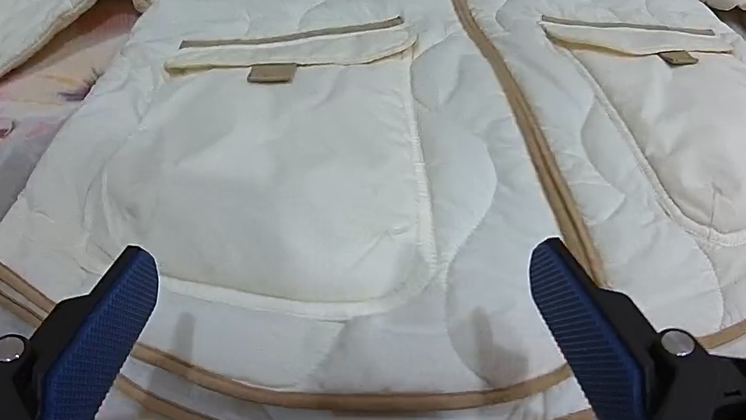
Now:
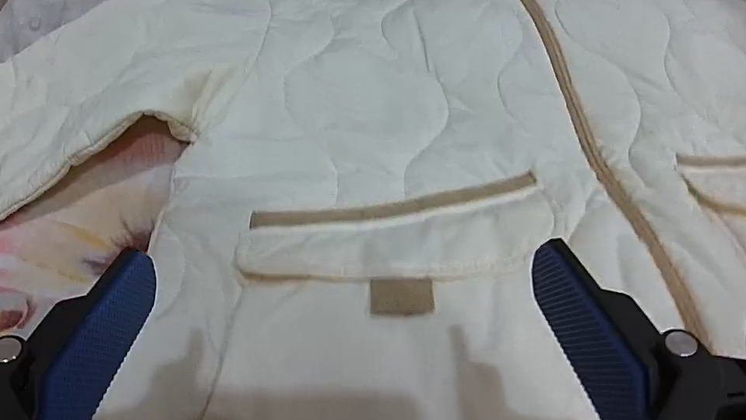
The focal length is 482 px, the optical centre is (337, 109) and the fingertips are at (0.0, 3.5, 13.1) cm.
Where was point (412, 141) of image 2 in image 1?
out of view
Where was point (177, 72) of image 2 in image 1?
out of view
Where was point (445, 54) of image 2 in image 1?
out of view
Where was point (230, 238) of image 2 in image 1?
[163, 54]
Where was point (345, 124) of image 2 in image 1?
out of view
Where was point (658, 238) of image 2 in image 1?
[503, 59]
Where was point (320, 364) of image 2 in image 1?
[207, 111]
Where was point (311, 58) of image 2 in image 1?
out of view
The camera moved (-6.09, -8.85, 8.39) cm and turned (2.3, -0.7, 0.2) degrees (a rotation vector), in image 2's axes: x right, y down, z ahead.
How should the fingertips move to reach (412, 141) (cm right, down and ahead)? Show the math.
Same point in image 1: out of view, so can't triangulate
Depth ≈ 27.9 cm
Right of the camera = (x − centre x) × depth / focal length = (412 − 337) × 27.9 / 482 = 4.3 cm
Down from the camera = (y − centre y) × depth / focal length = (141 − 109) × 27.9 / 482 = 1.9 cm
Offset = (right, down, depth) − fingertips = (4.3, 1.9, 27.9) − (0.0, 3.5, 13.1) = (4.3, -1.6, 14.8) cm
If I closed now, would that point be between the fingertips? no
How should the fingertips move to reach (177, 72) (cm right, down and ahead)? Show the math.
Same point in image 1: out of view, so can't triangulate
Depth ≈ 29.3 cm
Right of the camera ≈ -10.1 cm
Down from the camera ≈ -2.4 cm
Offset = (right, down, depth) − fingertips = (-10.1, -2.4, 29.3) − (0.0, 3.5, 13.1) = (-10.1, -5.9, 16.2) cm
If I closed now, would that point be between the fingertips? no
